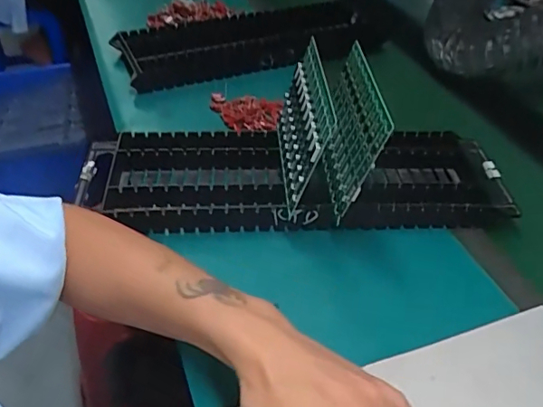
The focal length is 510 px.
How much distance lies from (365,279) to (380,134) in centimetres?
14.0

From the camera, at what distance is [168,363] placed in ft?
3.486

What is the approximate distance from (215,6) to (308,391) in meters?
0.668

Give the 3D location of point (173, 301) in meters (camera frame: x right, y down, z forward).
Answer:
(-0.071, 0.071, 0.371)

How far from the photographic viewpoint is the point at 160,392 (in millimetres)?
1062

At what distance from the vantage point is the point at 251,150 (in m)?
0.576

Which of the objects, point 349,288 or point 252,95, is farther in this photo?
point 252,95

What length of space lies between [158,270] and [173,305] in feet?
0.103

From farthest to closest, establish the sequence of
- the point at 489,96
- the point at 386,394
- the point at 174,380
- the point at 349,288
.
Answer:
1. the point at 174,380
2. the point at 489,96
3. the point at 349,288
4. the point at 386,394

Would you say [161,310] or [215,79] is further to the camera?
[215,79]

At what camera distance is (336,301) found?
484 mm

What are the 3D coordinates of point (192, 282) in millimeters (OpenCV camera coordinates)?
(-58, 58, 377)

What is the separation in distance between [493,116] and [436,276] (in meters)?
0.422

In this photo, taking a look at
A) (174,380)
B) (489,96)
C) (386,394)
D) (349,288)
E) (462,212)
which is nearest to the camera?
(386,394)

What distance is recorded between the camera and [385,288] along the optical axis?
48.1 centimetres

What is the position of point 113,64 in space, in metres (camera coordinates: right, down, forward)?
(-0.231, -0.203, 0.748)

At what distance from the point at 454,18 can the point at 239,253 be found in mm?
459

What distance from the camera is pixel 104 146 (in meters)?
0.578

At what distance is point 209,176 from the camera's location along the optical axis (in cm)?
58.6

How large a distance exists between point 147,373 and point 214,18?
0.714 metres

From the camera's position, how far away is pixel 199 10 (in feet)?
2.646

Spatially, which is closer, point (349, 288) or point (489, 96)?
point (349, 288)

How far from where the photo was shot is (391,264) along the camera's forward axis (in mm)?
489
